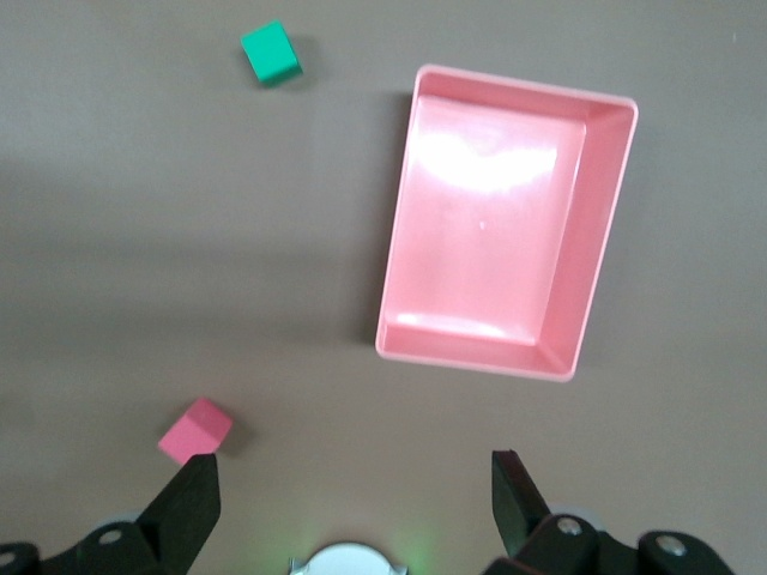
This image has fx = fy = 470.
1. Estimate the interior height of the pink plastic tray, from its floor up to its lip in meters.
about 0.092 m
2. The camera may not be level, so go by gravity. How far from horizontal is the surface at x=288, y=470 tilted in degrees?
about 0°
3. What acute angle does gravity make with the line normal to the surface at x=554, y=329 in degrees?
about 85°
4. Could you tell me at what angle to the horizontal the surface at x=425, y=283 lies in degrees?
about 1°
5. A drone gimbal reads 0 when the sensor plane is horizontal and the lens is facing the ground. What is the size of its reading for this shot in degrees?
about 13°
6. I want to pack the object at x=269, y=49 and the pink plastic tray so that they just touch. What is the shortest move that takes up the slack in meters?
about 0.133 m
